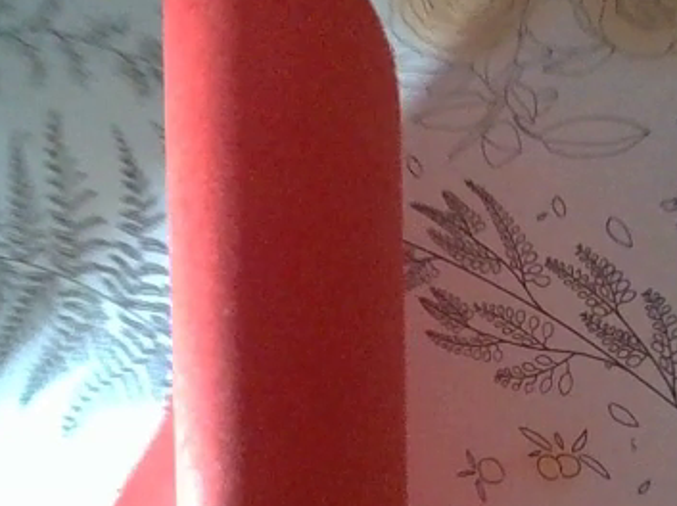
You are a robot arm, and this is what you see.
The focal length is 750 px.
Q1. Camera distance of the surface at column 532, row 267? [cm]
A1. The camera is 16.4 cm from the surface at column 532, row 267.

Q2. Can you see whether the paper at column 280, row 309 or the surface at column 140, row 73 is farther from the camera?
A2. The surface at column 140, row 73 sits farther back.

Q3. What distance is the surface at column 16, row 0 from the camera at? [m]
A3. The depth is 0.253 m.

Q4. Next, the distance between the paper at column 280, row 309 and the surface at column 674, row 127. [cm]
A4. About 12.8 cm apart.

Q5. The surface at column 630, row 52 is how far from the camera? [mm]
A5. Maybe 157 mm.

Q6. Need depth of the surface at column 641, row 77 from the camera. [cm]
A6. Approximately 15.5 cm.

